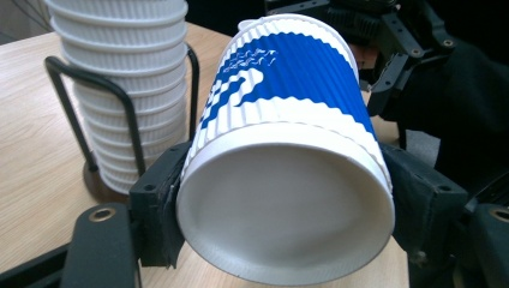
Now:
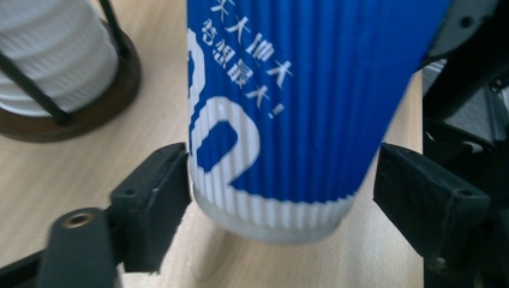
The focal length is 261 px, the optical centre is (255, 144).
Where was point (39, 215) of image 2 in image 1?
hidden
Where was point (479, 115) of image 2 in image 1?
hidden
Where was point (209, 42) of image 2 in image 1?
moved
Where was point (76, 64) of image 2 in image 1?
hidden
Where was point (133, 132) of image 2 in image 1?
hidden
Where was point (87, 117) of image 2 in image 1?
hidden
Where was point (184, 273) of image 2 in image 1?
out of view
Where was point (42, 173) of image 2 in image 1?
hidden
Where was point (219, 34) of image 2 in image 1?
moved
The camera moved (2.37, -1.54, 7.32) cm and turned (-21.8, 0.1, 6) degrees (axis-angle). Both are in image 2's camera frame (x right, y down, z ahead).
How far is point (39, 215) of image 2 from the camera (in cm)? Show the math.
In image 1: hidden, so can't triangulate
Depth by eye ≈ 14.6 cm
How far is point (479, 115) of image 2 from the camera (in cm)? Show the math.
In image 1: hidden, so can't triangulate
Depth by eye ≈ 117.8 cm
